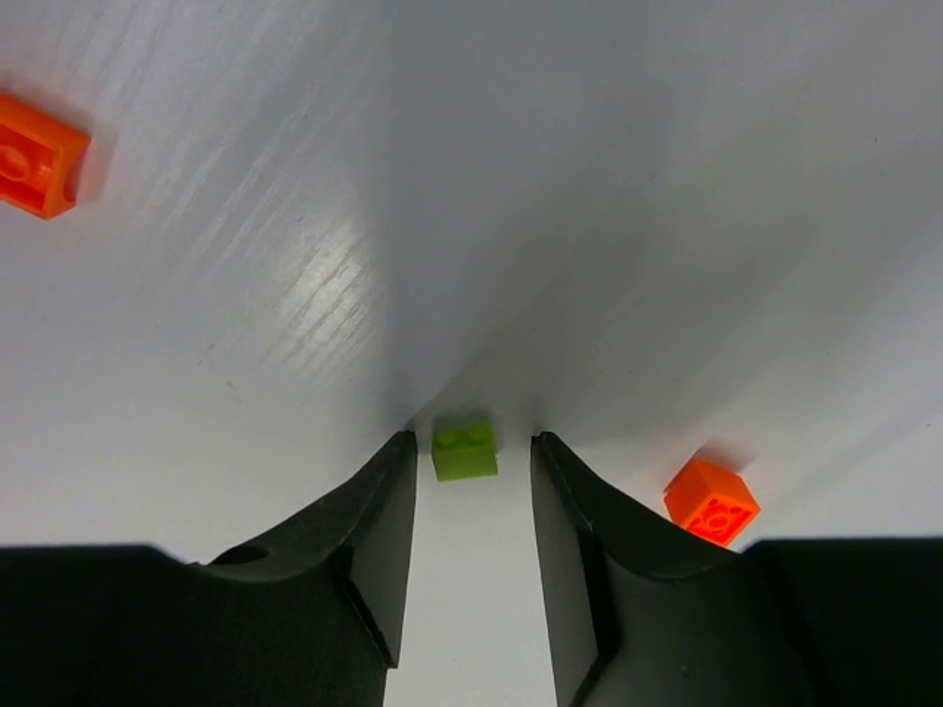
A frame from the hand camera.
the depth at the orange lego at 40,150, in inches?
4.1

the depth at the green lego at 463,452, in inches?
5.7

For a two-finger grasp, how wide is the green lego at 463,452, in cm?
1.6

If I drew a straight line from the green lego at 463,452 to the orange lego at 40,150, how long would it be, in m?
0.105

